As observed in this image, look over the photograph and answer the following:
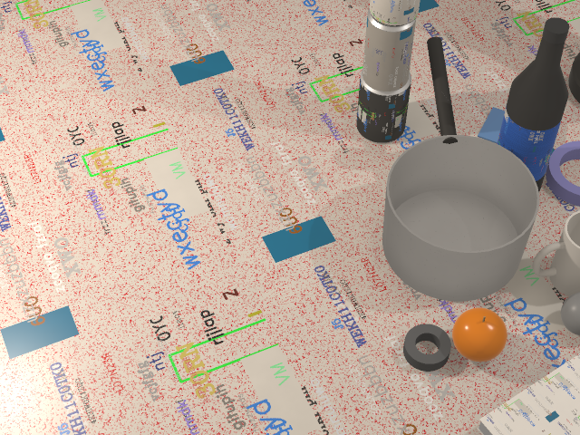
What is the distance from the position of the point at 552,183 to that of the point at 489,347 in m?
0.326

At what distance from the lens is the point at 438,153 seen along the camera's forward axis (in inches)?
57.88

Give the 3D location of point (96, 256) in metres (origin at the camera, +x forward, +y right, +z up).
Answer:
(1.462, -0.268, -0.053)

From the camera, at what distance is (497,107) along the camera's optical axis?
1640mm

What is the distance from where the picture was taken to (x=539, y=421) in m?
1.282

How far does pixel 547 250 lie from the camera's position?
4.485 ft

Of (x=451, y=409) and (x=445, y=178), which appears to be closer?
(x=451, y=409)

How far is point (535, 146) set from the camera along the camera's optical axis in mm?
1431

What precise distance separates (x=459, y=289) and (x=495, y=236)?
12.7 centimetres

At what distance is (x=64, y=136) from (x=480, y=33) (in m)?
0.694

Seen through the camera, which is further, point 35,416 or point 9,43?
point 9,43

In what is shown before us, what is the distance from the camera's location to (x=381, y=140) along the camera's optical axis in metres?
1.582

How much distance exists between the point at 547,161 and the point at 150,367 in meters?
0.615

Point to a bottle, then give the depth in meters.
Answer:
(537,103), 1.374 meters

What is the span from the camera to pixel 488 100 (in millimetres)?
1649

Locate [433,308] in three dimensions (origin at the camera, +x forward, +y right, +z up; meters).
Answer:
(1.412, 0.192, -0.122)

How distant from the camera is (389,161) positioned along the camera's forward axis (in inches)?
61.83

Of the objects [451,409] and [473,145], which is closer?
[451,409]
